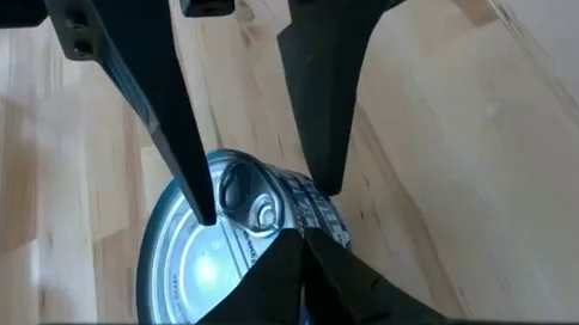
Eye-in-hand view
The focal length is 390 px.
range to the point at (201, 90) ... 0.254 meters
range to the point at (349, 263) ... 0.082 meters
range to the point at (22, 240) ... 0.252 meters
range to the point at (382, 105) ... 0.211 meters
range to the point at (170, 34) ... 0.110 meters
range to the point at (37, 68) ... 0.318 meters
